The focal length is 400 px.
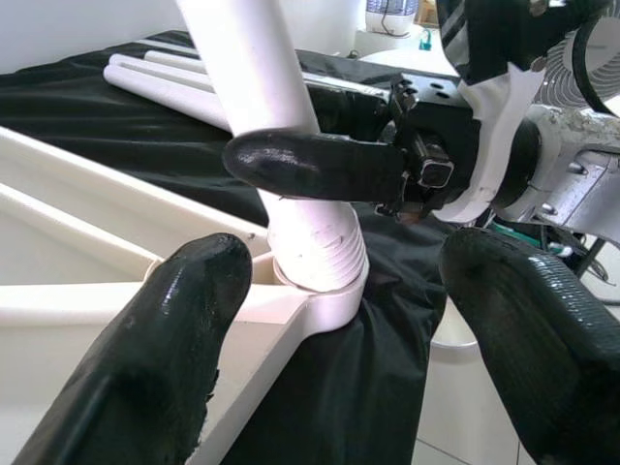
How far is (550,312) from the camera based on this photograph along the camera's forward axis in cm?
6.4

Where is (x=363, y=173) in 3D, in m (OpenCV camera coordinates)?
(0.019, -0.023, 0.154)

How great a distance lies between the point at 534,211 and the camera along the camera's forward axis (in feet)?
0.62

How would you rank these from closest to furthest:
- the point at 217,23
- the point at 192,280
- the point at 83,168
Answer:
the point at 192,280
the point at 217,23
the point at 83,168

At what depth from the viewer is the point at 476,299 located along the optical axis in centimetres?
8.6

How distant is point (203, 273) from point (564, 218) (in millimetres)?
179

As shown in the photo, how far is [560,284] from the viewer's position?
0.07 metres

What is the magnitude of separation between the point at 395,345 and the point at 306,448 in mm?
79

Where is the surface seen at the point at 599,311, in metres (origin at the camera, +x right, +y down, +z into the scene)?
(0.045, 0.012, 0.062)

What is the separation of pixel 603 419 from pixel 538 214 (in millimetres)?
155

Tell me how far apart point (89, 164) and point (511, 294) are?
311 millimetres

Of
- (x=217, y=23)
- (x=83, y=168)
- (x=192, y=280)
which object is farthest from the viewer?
(x=83, y=168)

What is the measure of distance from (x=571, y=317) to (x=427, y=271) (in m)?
0.22

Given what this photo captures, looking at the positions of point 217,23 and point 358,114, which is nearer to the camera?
point 217,23

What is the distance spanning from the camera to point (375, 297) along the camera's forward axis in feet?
0.81

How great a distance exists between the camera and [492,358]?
79 millimetres

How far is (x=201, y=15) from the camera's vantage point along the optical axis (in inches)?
5.82

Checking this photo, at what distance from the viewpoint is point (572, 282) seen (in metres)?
0.07

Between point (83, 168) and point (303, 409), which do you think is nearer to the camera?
point (303, 409)

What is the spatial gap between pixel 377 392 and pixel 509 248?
14.6 cm

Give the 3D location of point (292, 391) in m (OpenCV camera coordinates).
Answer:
(-0.011, 0.078, 0.192)

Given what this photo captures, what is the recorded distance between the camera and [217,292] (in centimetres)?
8.1

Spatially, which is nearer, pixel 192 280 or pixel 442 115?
pixel 192 280
